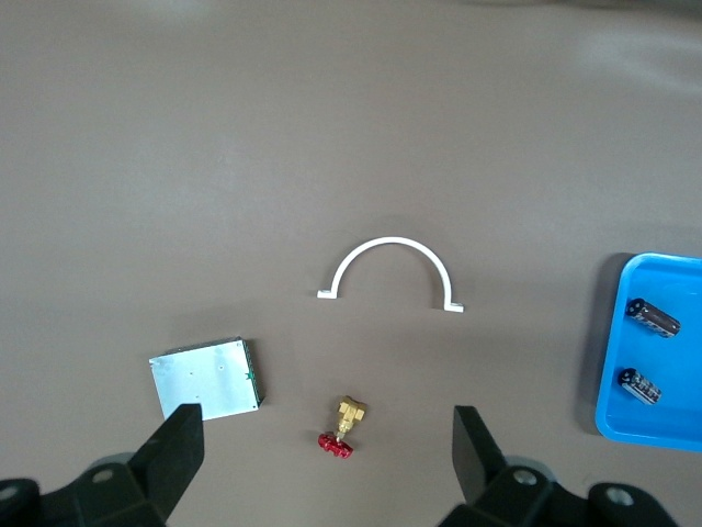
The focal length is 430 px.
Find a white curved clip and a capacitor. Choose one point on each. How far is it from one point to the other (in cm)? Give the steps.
White curved clip: pixel (325, 293), depth ≈ 57.3 cm
Capacitor: pixel (640, 310), depth ≈ 57.2 cm
Gap in the image plane ≈ 42.7 cm
Depth gap = 57.3 − 57.2 = 0.1 cm
Straight-line distance = √(gap in the image plane² + depth gap²) = √(42.7² + 0.1²) = 42.7 cm
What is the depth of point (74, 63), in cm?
57.2
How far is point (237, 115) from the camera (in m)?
0.578
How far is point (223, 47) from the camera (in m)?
0.571
